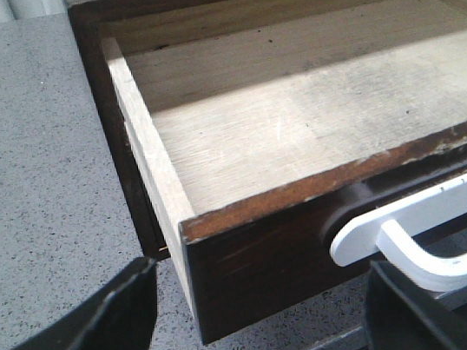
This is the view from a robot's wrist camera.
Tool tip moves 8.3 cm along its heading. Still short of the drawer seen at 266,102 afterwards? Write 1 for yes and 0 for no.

1

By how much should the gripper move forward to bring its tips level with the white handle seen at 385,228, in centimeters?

~5.1 cm

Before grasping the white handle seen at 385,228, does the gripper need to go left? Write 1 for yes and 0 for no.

0

